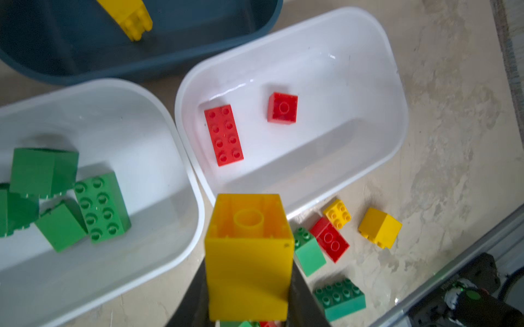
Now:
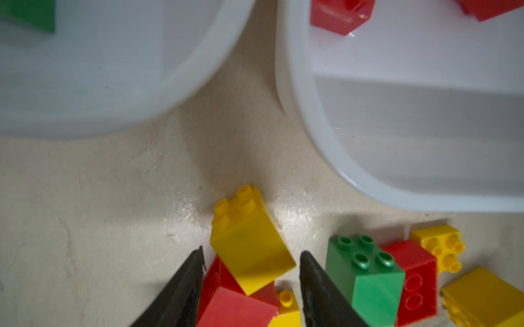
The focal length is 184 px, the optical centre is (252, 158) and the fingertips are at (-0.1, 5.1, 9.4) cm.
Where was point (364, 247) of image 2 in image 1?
[299, 234]
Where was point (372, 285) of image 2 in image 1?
[304, 251]
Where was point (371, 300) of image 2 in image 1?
[307, 258]
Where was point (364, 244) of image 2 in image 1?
[299, 233]
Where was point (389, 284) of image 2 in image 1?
[310, 246]
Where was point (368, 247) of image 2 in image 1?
[300, 233]
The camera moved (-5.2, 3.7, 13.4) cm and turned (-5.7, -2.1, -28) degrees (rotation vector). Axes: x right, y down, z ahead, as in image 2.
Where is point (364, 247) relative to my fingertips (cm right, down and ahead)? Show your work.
Match in image 1: (299, 234)
Lens distortion: small
Corrected for the turn = (299, 234) rotated by (5.7, 2.1, 28) degrees = (268, 228)
Disparity in x = 268 - 364 = -96 px
Pixels from centre = 268 - 252 = 16 px
Depth = (focal length * move right - pixels from centre * move ahead) / disparity = (184 * (-5.2) - 16 * 13.4) / (-96) = (-956.8 - 214.4) / (-96) = -1171.2 / (-96) = 12.2 cm
Right of the camera: about 7.5 cm
Down from the camera: about 5.6 cm
Offset = (right, down, depth) - fingertips = (7.5, 5.6, 12.2) - (-0.1, 5.1, 9.4) = (7.6, 0.5, 2.8) cm
Is that point where the fingertips would close? no
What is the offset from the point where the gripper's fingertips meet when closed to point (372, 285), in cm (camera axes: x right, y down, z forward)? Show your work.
Match in image 1: (304, 251)
Lens distortion: small
Corrected for the turn = (304, 251) rotated by (5.7, 2.1, 28) degrees = (265, 244)
Disparity in x = 265 - 372 = -107 px
Pixels from centre = 265 - 252 = 13 px
Depth = (focal length * move right - pixels from centre * move ahead) / disparity = (184 * (-5.2) - 13 * 13.4) / (-107) = (-956.8 - 174.2) / (-107) = -1131 / (-107) = 10.6 cm
Right of the camera: about 7.0 cm
Down from the camera: about 6.9 cm
Offset = (right, down, depth) - fingertips = (7.0, 6.9, 10.6) - (-0.1, 5.1, 9.4) = (7.1, 1.8, 1.2) cm
Is that point where the fingertips would close? no
